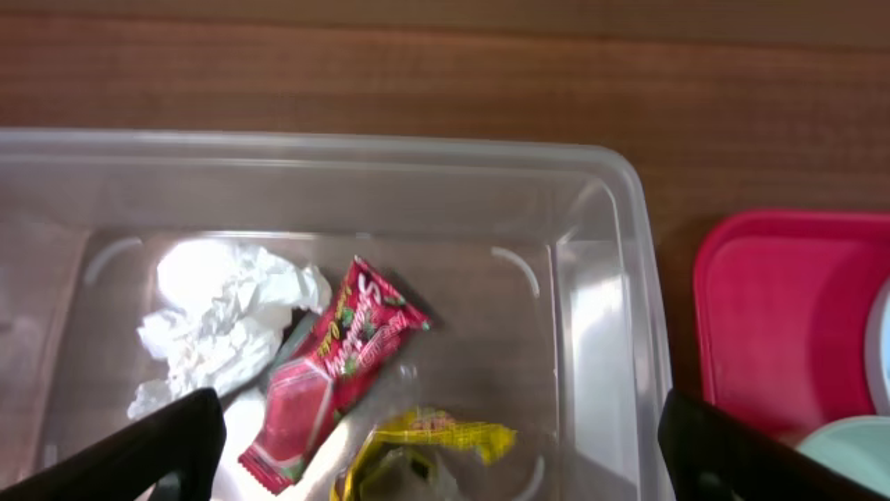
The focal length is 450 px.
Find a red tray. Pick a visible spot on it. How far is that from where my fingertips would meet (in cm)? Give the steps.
Where the fingertips would meet: at (441, 412), depth ≈ 9.5 cm
Red tray: at (793, 266), depth ≈ 27.4 cm
Forward = object depth − fingertip depth = 27.4 − 9.5 = 17.9 cm
Right of the fingertips ≈ 21.4 cm
Down from the fingertips ≈ -2.5 cm
Distance = √(forward² + right² + down²) = √(17.9² + 21.4² + (-2.5)²) = 28.0 cm
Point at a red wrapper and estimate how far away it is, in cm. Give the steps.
Location: (320, 383)
Edge pixels: (244, 466), (394, 288)
Size in the image = √((394 − 244)² + (466 − 288)²) = 233 px
Real size ≈ 11.6 cm
Distance = focal length × real size ÷ size in the image = 450 × 11.6 ÷ 233 = 22.4 cm
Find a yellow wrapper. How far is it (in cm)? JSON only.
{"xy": [424, 426], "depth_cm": 20.1}
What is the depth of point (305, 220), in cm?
25.9
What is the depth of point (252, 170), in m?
0.197
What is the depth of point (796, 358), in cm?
26.1
